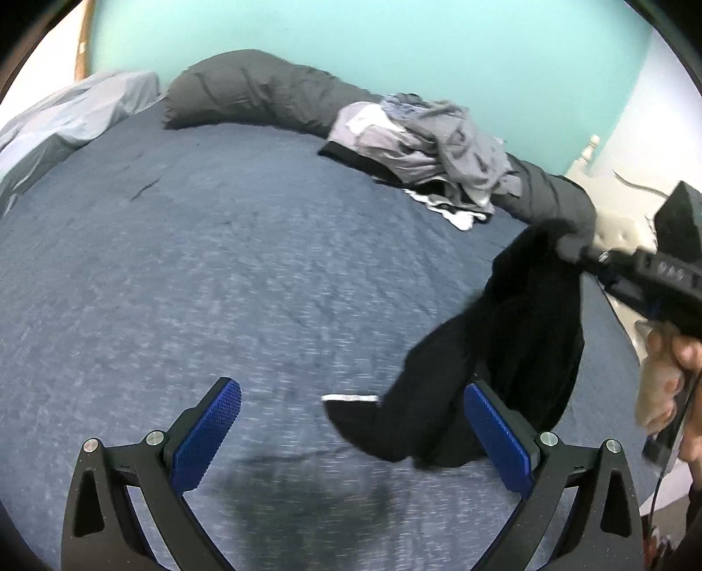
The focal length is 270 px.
Input: Figure out whether the surface at (510,135) or the surface at (198,123) is nearer the camera. Reply in plain English.
Output: The surface at (198,123), by the look of it.
Input: checking depth order, the surface at (202,310) or the surface at (430,75) nearer the camera? Reply in plain English.
Output: The surface at (202,310) is closer to the camera.
Input: I need to know: is the surface at (345,296) over 78 cm from the camera? Write 1 for yes and 0 for no.
Output: 0
Input: Distance from the surface at (451,276) to the surface at (345,296)? Reply in plain English.
Output: ~24.0 cm
Input: Depth estimate for the surface at (451,276), please. Reply in plain English.
Output: It's roughly 50.1 cm from the lens.
Input: How much distance separates the camera from the surface at (324,529)? Reply in plain English.
Output: Its depth is about 19.4 cm.
Input: How long would a straight line from the surface at (324,529) to the surface at (510,135) be? Reply in plain English.
Output: Around 145.5 cm, point to point.
